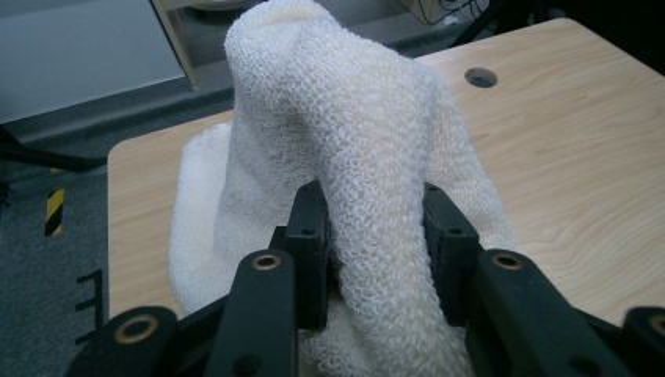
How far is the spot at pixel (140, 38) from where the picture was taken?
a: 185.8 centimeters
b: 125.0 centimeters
b
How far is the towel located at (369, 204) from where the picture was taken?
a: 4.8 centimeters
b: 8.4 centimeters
b
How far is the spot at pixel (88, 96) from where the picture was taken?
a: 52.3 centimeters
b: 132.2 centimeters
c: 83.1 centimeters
b
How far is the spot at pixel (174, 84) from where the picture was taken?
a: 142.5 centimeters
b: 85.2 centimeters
a
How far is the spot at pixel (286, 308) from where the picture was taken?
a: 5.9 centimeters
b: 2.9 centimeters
a
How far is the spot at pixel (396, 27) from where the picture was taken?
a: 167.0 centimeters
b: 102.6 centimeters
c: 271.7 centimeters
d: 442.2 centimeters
a
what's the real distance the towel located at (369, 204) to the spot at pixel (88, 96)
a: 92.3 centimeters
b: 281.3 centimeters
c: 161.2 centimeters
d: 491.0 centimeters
c
